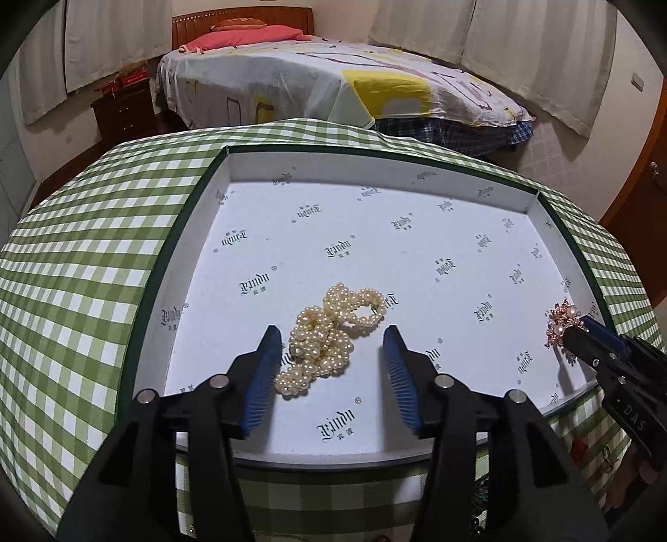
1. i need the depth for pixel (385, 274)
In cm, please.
16.2cm
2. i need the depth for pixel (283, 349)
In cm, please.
12.6cm
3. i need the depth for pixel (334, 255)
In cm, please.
16.7cm
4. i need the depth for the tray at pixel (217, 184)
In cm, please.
17.6cm
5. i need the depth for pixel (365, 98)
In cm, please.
33.3cm
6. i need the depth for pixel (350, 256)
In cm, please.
16.8cm
